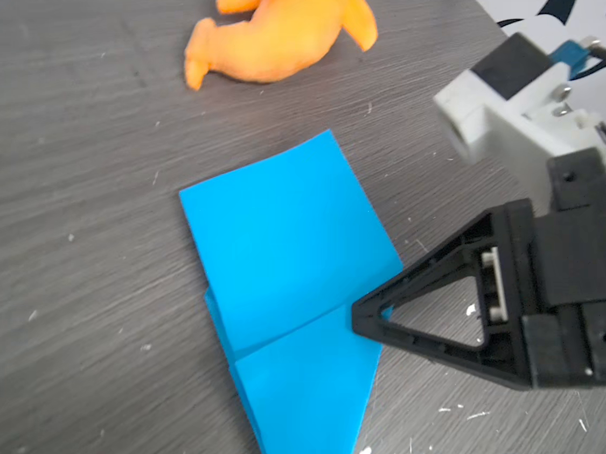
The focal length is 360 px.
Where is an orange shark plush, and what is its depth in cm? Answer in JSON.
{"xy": [278, 28], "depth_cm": 26.2}
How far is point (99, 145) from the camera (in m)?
0.223
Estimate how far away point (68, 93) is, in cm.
22.9
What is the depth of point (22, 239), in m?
0.186
